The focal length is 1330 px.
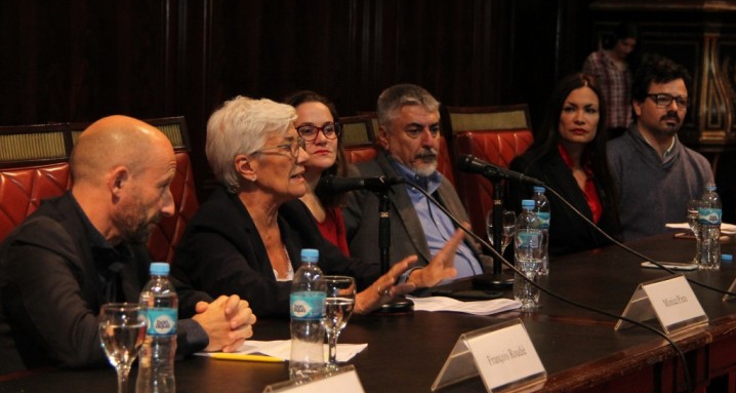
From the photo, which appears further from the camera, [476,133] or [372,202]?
[476,133]

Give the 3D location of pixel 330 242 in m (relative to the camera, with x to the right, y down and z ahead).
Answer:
(-0.10, 0.13, 3.68)

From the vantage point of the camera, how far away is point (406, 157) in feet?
14.4

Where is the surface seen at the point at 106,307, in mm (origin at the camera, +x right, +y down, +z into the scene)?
(-407, 172, 2059)

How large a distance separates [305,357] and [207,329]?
0.25 meters

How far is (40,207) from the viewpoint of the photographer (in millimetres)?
2748

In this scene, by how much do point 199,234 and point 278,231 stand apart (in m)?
0.27

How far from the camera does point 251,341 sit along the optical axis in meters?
2.71

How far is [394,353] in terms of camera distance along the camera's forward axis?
8.67 ft

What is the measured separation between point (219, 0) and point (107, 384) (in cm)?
414

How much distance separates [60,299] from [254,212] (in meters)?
1.01

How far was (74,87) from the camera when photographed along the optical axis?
553 centimetres

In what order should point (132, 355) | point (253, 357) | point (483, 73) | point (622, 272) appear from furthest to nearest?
point (483, 73) → point (622, 272) → point (253, 357) → point (132, 355)

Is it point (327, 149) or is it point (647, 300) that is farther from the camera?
point (327, 149)

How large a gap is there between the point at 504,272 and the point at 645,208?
1469mm

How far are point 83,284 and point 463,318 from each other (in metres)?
0.92

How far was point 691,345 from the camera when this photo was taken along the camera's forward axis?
9.63ft

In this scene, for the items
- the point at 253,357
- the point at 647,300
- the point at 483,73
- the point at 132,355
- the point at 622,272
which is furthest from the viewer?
the point at 483,73

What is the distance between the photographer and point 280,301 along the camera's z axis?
302cm

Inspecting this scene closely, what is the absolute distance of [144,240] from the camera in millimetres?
2799

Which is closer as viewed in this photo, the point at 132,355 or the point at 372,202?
the point at 132,355

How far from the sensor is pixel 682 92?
5406 millimetres

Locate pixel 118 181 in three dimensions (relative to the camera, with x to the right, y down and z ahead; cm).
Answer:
(-51, -3, 272)
